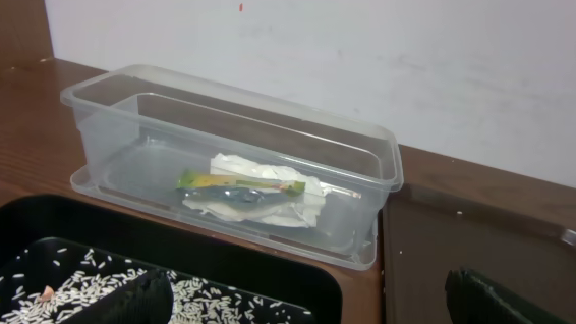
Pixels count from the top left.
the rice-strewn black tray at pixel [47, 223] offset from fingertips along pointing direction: 16.0 centimeters
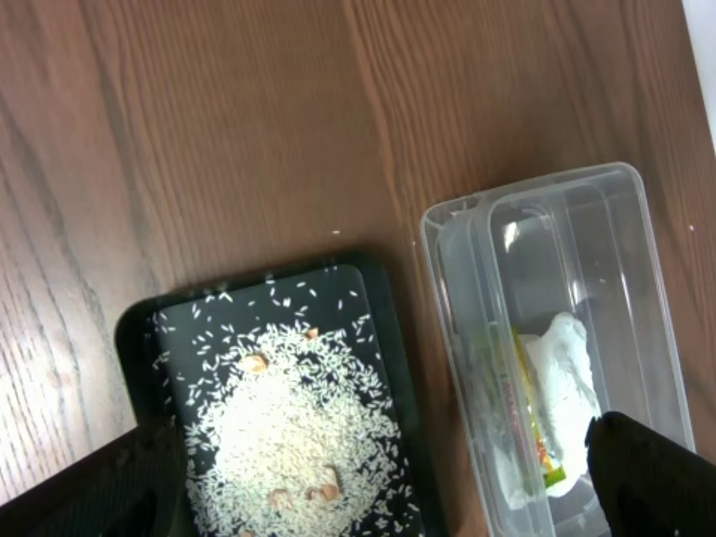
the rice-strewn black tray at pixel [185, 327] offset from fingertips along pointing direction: 23.2 centimeters
